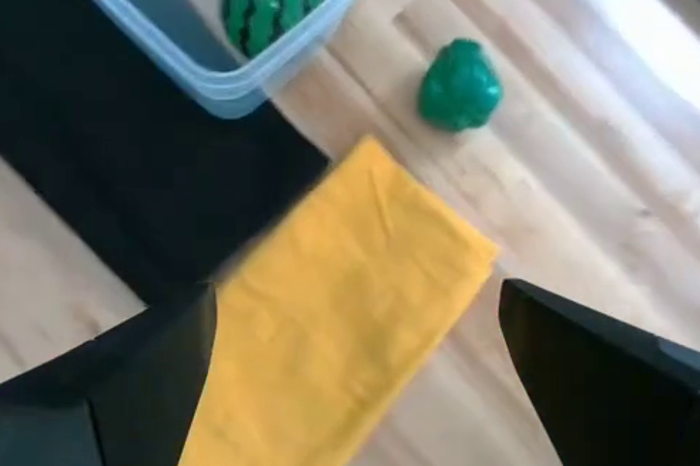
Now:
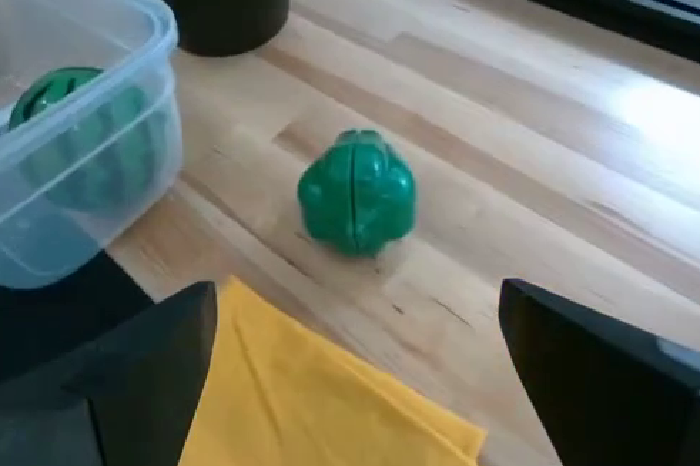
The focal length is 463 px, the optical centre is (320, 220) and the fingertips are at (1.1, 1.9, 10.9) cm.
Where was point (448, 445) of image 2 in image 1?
[479, 252]
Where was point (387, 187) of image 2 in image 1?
[486, 96]
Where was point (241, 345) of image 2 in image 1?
[370, 180]
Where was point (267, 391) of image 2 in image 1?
[383, 209]
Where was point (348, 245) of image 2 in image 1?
[446, 126]
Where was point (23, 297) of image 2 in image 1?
[220, 123]
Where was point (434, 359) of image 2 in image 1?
[477, 205]
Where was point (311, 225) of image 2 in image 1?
[423, 108]
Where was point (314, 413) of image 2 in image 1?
[408, 224]
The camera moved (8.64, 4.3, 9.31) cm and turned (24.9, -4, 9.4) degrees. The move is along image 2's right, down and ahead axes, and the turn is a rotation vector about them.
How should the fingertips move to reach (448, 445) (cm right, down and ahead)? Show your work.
Match in image 1: (479, 252)
Lens distortion: small
With the camera's turn undone = (479, 252) rotated by (-24.9, 4, -9.4) degrees = (561, 443)
Shift in x = 561 - 448 = 113 px
Pixels from centre = 561 - 320 = 241 px
Depth = (focal length * move right - pixels from centre * move ahead) / shift = (463 * 8.64 - 241 * 9.31) / 113 = (4000.32 - 2243.71) / 113 = 1756.61 / 113 = 15.5 cm
Right of the camera = (x - centre x) * depth / focal length = (448 - 320) * 15.5 / 463 = 4.3 cm
Down from the camera = (y - centre y) * depth / focal length = (445 - 220) * 15.5 / 463 = 7.5 cm
From the fingertips = (right, down, depth) - fingertips = (4.3, 7.5, 15.5) - (1.1, 1.9, 10.9) = (3.2, 5.6, 4.6) cm
Between the fingers? no
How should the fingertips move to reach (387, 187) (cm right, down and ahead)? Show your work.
Match in image 1: (486, 96)
Lens distortion: small
With the camera's turn undone = (486, 96) rotated by (-24.9, 4, -9.4) degrees = (512, 271)
Shift in x = 512 - 387 = 125 px
Pixels from centre = 512 - 320 = 192 px
Depth = (focal length * move right - pixels from centre * move ahead) / shift = (463 * 8.64 - 192 * 9.31) / 125 = (4000.32 - 1787.52) / 125 = 2212.8 / 125 = 17.7 cm
Right of the camera = (x - centre x) * depth / focal length = (387 - 320) * 17.7 / 463 = 2.6 cm
Down from the camera = (y - centre y) * depth / focal length = (187 - 220) * 17.7 / 463 = -1.3 cm
From the fingertips = (right, down, depth) - fingertips = (2.6, -1.3, 17.7) - (1.1, 1.9, 10.9) = (1.5, -3.2, 6.8) cm
Between the fingers? no
